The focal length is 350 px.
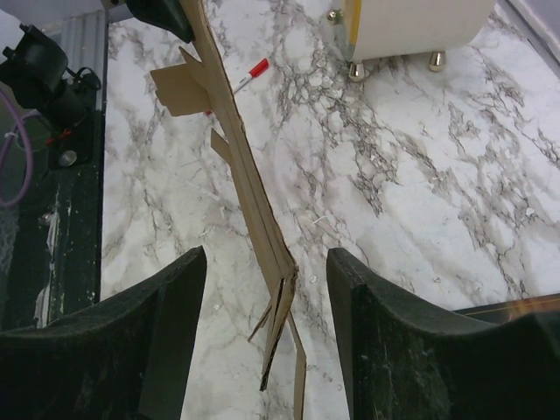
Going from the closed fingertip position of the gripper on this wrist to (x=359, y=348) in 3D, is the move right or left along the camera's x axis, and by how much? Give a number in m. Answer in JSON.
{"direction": "right", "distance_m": 0.029}

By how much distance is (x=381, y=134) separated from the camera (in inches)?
19.68

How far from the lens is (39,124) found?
592mm

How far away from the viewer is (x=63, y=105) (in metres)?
0.532

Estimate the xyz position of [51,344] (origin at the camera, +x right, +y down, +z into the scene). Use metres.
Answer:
(-0.033, 0.019, 0.048)

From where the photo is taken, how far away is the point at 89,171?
0.538 metres

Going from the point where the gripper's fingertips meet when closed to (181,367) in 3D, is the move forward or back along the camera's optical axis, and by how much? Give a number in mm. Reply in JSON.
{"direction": "back", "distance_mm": 38}

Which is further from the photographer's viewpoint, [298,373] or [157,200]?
[157,200]

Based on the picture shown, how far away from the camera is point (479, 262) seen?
1.331 feet

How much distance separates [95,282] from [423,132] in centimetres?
49.8

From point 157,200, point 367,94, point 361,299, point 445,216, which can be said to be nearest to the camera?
point 361,299

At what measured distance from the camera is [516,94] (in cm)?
50.2

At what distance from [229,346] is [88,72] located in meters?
0.564

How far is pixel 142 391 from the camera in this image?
8.0 centimetres

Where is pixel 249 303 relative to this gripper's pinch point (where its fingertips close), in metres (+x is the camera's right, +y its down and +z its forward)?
(-0.032, 0.093, 0.270)

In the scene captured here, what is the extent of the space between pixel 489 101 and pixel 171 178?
1.590 ft

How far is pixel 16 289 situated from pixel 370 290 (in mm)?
538

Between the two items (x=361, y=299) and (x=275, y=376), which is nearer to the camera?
(x=361, y=299)

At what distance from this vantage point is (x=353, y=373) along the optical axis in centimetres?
10.5

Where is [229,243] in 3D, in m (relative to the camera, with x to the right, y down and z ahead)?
(-0.068, 0.042, 0.455)

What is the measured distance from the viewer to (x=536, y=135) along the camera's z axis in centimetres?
47.0

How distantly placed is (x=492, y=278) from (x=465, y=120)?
0.232 m

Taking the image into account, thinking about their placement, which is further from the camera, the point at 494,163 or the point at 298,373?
the point at 494,163

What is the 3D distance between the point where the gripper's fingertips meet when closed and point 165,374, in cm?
6.5

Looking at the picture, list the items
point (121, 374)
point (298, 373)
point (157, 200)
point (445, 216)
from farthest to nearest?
point (157, 200)
point (445, 216)
point (298, 373)
point (121, 374)

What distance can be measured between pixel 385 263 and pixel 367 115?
0.231m

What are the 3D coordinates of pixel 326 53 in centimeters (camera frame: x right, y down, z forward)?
(7.7, -26.8, 58.2)
